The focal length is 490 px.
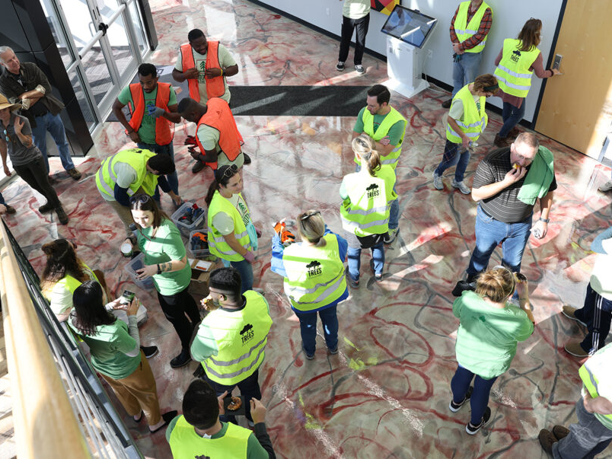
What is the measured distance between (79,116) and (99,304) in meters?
4.75

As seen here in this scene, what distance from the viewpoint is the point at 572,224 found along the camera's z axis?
18.4ft

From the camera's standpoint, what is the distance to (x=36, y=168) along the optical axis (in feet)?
18.4

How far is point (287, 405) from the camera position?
4048 mm

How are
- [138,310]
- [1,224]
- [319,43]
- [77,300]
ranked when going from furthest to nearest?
[319,43]
[138,310]
[77,300]
[1,224]

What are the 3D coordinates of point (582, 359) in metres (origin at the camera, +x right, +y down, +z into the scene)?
(2.41, 1.14, 4.23)

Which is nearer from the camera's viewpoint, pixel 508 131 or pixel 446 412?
pixel 446 412

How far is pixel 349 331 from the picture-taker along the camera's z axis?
4603 millimetres

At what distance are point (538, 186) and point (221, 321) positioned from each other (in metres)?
2.71

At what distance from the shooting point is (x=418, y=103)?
7875mm

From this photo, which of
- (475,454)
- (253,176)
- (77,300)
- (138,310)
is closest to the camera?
(77,300)

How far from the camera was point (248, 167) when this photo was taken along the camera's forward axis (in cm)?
674

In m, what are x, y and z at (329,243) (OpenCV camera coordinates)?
(0.17, 0.11, 3.54)

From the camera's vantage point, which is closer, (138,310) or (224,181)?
(224,181)

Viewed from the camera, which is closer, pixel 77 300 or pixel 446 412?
pixel 77 300

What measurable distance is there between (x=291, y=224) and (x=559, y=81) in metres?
4.08

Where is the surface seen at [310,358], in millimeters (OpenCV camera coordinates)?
(45, 1155, 4371)

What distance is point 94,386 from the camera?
1871 millimetres

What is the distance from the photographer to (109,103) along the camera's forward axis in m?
8.24

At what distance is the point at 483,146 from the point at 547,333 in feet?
10.5

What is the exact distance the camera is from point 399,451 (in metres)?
3.70

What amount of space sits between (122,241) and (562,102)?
19.6 ft

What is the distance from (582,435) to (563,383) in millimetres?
949
